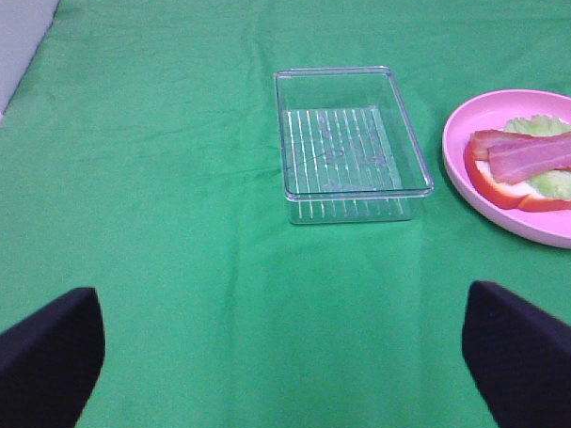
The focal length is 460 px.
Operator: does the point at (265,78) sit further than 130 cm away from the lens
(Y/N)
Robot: N
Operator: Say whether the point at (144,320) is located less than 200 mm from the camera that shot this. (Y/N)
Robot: N
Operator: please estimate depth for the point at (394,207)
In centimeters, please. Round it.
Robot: Roughly 44 cm from the viewpoint.
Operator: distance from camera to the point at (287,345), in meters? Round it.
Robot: About 0.37 m from the camera.
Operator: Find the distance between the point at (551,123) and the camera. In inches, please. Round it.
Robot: Maybe 20 in.
